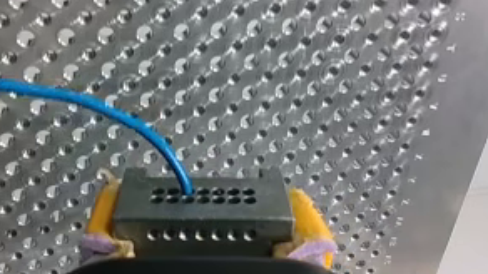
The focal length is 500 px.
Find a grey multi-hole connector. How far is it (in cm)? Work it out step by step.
Location: (226, 221)
Opposite edges: (114, 212), (291, 212)
Size in the image = 291 - 114 = 177 px
Actual size ≈ 4.1 cm
Distance = focal length * actual size / size in the image = 500 * 4.1 / 177 = 11.6 cm
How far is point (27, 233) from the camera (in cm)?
32.4
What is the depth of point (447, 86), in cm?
31.7
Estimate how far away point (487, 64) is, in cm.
31.4
